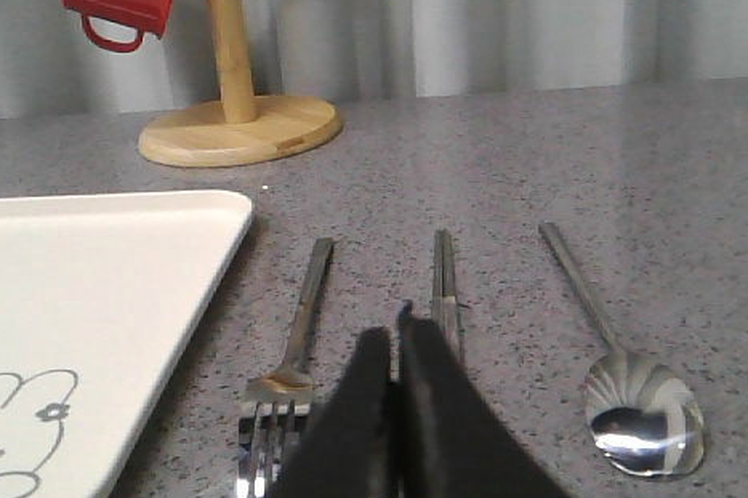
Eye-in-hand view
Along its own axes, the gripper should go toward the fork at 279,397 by 3.9 cm to the left and 9.1 cm down.
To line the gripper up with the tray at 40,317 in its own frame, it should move 15.8 cm to the left and 11.6 cm down.
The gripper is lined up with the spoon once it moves 7.9 cm to the right and 9.3 cm down.
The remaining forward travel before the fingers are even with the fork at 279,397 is 11.9 cm.
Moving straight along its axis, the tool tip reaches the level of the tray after 20.9 cm.
